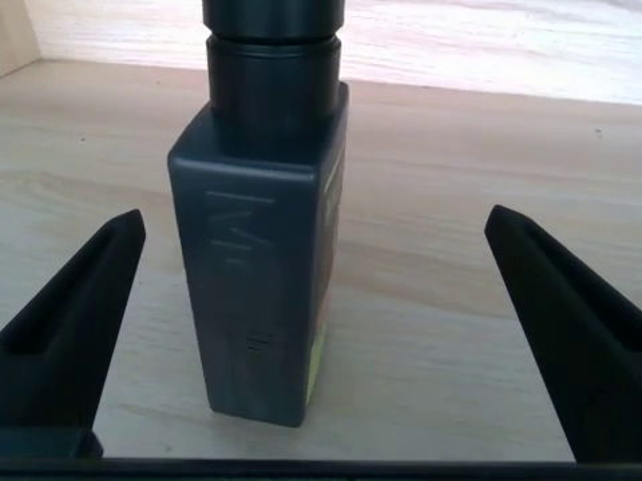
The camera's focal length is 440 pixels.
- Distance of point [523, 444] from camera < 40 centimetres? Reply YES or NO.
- YES
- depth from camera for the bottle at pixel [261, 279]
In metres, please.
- Approx. 0.108 metres
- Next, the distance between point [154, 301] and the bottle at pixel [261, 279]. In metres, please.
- Approx. 0.094 metres
